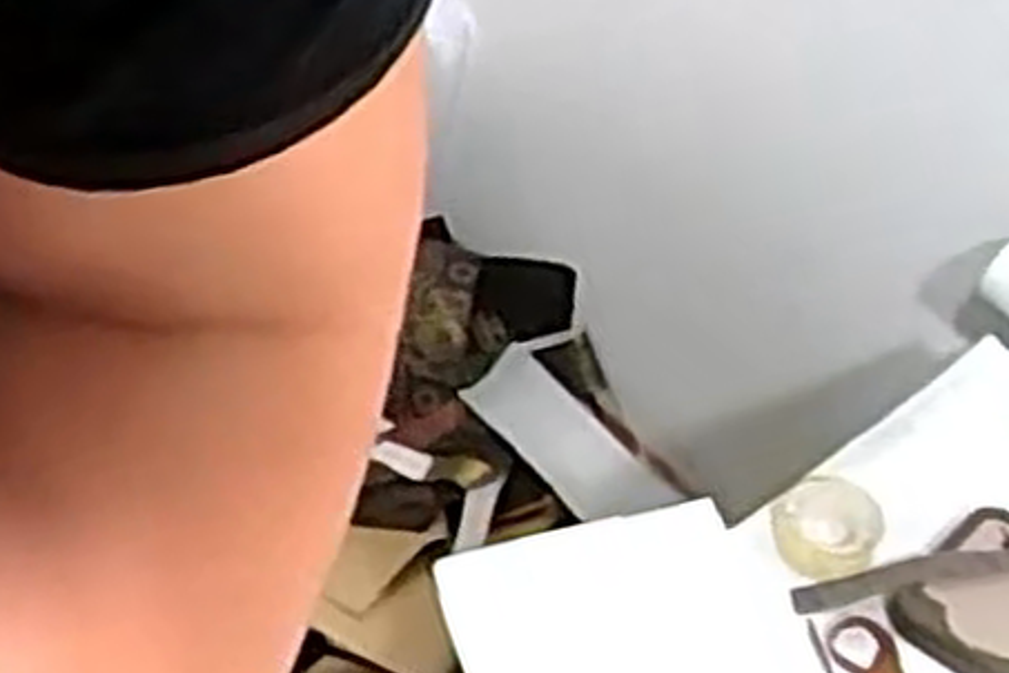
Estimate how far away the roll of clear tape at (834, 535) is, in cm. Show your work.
Opposite edges: (770, 528), (886, 528)
True span ≈ 4.8 cm
Span in the image = 886 - 770 = 116 px
Focal length ≈ 1680 px
Depth = focal length × true span / span in the image = 1680 × 4.8 / 116 = 69.5 cm
